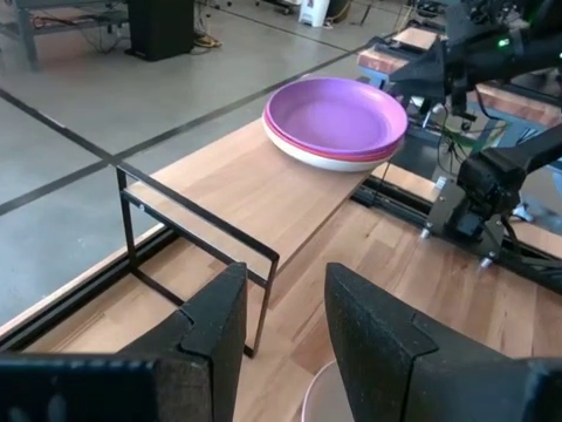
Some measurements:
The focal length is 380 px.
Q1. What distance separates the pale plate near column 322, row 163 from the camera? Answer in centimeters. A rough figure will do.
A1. That's 51 centimeters.

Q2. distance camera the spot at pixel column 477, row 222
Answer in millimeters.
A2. Looks like 653 millimeters.

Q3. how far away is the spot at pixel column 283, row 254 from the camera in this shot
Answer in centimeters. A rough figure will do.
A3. Close to 38 centimeters.

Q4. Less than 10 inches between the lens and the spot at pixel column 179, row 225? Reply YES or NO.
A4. NO.

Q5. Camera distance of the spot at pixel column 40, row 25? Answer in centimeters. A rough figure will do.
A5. 305 centimeters.

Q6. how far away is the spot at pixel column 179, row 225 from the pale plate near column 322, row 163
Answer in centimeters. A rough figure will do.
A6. ~21 centimeters

